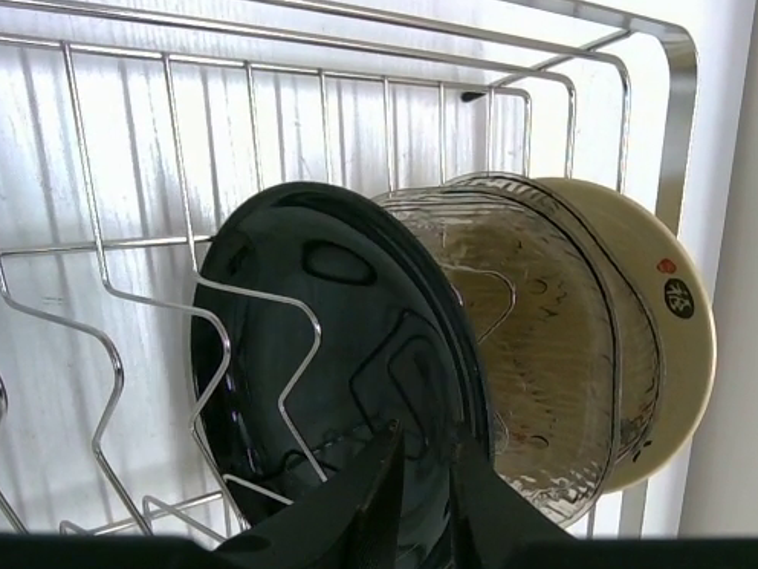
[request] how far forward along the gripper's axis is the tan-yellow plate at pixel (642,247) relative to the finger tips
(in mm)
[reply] approx. 115 mm
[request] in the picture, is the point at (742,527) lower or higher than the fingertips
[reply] lower
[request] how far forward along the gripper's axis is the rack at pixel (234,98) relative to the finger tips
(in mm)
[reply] approx. 158 mm
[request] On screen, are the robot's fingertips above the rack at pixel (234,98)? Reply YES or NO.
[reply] NO
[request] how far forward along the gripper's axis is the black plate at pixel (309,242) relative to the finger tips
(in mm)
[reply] approx. 60 mm
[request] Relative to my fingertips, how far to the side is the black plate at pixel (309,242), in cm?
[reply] 3.6 cm to the left
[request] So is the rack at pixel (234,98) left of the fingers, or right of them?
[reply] left
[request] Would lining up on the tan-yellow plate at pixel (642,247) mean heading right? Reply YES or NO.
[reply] YES
